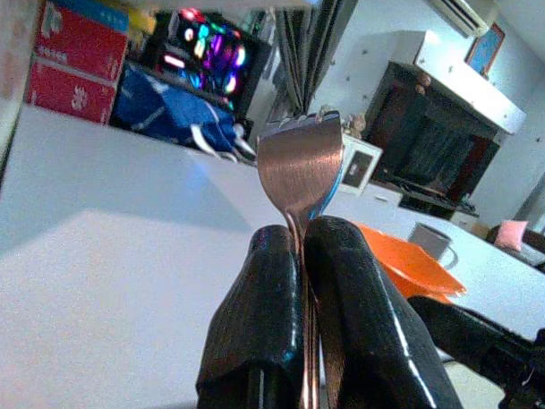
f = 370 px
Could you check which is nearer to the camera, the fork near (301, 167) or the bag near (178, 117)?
fork
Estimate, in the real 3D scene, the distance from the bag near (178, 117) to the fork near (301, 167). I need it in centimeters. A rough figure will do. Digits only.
86
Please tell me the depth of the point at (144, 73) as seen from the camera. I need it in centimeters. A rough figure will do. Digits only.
88
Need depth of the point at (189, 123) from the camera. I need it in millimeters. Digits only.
937
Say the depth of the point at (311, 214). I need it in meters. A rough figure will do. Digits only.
0.11
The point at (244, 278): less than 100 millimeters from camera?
Yep
